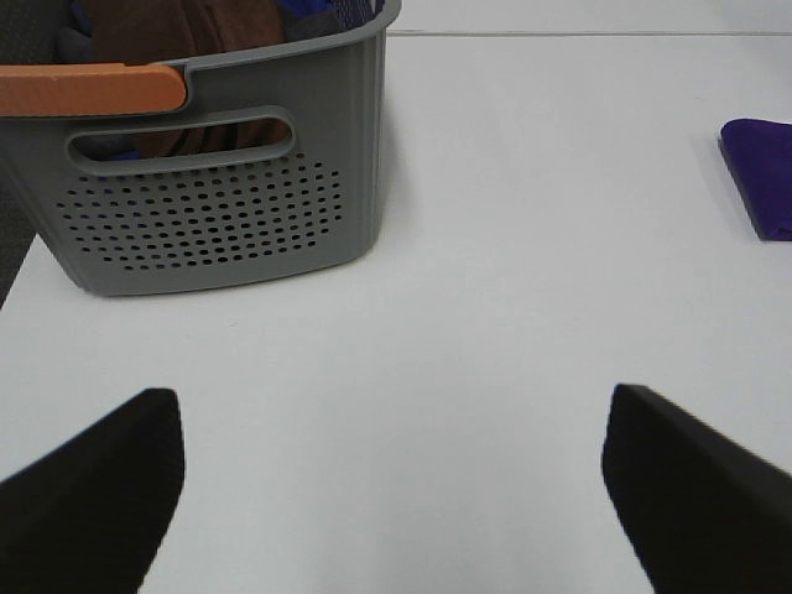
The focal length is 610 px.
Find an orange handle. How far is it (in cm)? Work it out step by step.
Position in the image: (93, 88)
Opposite edges: (92, 63), (93, 115)
Size in pixels = √((93 - 92)² + (115 - 63)²) = 52 px
Actual size ≈ 2.3 cm
Depth = focal length × actual size / size in pixels = 610 × 2.3 / 52 = 27.0 cm
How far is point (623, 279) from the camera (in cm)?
45.7
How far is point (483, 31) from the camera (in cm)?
68.3
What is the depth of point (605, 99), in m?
0.60
